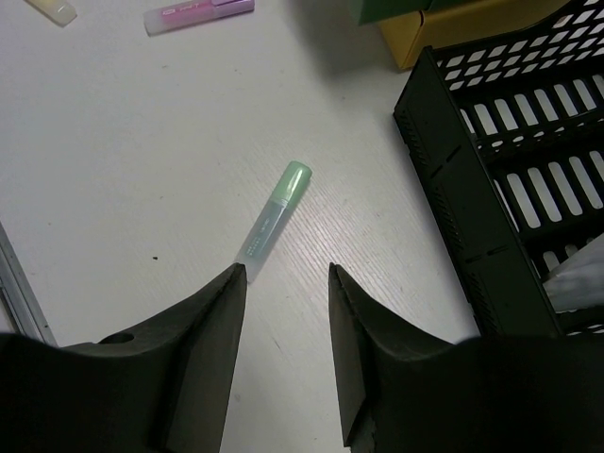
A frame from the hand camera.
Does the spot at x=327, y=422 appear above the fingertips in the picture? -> No.
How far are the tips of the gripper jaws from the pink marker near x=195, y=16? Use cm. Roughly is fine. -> Approximately 36 centimeters.
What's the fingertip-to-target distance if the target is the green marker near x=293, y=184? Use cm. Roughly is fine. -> Approximately 20 centimeters.
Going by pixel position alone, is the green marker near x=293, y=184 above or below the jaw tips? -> Above.
